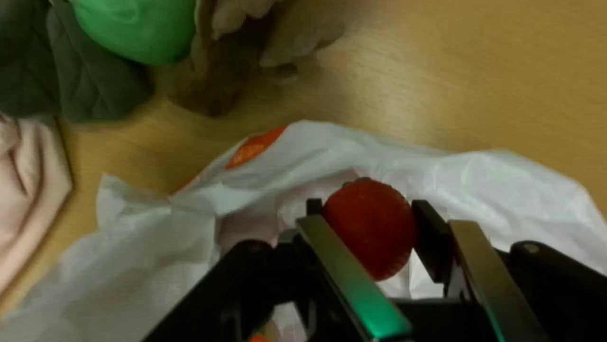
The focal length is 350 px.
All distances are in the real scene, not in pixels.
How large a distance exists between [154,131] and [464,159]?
22.2 centimetres

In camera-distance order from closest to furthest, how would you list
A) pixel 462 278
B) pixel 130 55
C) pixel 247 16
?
pixel 462 278 < pixel 247 16 < pixel 130 55

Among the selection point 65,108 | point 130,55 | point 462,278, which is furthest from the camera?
point 65,108

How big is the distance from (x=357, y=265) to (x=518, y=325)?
1.58 inches

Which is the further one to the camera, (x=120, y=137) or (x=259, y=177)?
(x=120, y=137)

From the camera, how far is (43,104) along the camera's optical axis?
0.786 ft

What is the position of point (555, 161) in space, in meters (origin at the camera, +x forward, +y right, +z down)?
(0.273, 0.196, -0.009)

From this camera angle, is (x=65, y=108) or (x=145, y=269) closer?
(x=145, y=269)

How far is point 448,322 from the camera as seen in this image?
3.35 inches

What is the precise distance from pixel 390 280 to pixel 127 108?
23.6cm

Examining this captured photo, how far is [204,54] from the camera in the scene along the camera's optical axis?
8.34 inches

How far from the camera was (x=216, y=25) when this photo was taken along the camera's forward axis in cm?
20.1

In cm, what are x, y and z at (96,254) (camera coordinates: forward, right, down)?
(19.5, -11.6, 4.6)

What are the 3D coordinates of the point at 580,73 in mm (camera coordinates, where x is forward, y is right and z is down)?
(270, 214, -77)

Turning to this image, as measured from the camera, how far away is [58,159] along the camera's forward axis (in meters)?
0.261

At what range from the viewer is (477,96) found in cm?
27.1

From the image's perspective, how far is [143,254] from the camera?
0.206 m

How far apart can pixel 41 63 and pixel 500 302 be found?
28.5 cm

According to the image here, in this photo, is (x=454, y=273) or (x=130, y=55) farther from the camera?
(x=130, y=55)

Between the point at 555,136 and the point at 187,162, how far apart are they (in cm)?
28.8

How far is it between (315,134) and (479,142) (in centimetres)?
13.9

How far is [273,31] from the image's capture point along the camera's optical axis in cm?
22.4

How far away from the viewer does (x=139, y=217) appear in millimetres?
203
